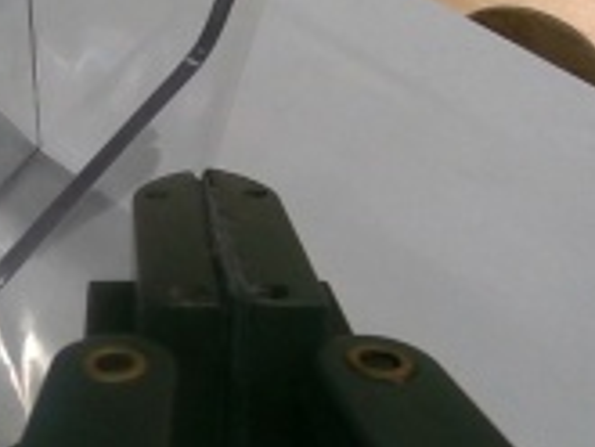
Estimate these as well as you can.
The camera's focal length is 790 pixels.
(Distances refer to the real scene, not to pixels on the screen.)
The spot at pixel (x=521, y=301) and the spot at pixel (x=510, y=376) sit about 2 cm from each other.
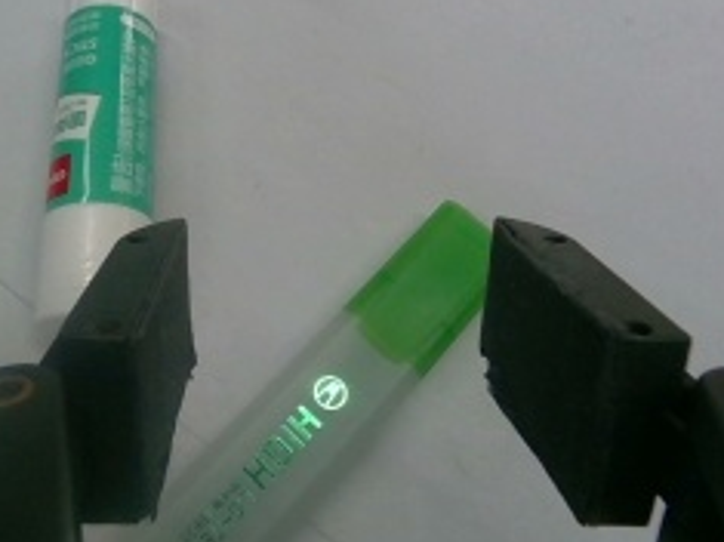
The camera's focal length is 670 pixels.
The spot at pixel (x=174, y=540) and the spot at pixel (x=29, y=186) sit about 10 cm from each other.
